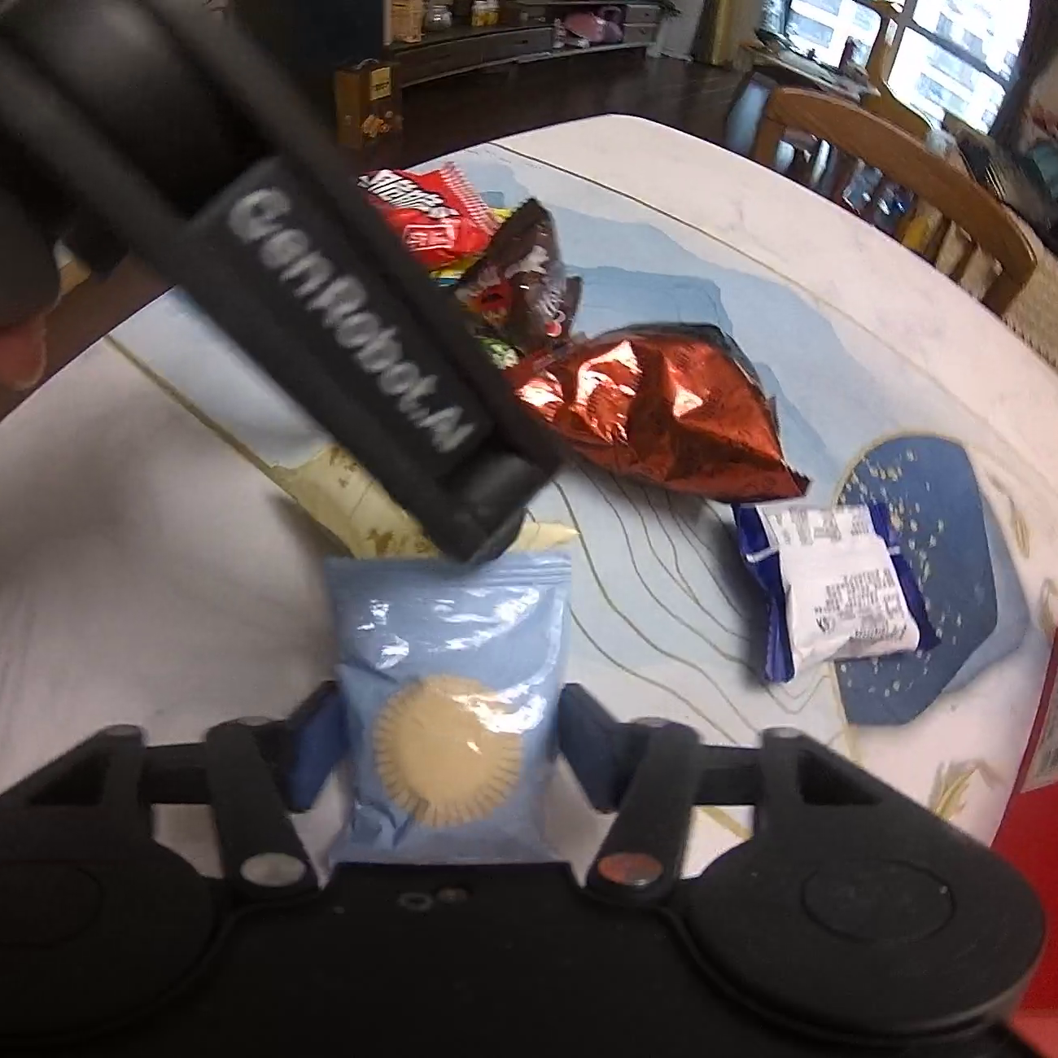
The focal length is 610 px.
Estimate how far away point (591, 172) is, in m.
0.340
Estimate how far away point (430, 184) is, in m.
0.277
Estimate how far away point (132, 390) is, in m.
0.229
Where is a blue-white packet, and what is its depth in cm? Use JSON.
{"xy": [451, 655], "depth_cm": 12.8}
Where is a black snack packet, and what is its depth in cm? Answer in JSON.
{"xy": [518, 288], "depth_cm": 20.9}
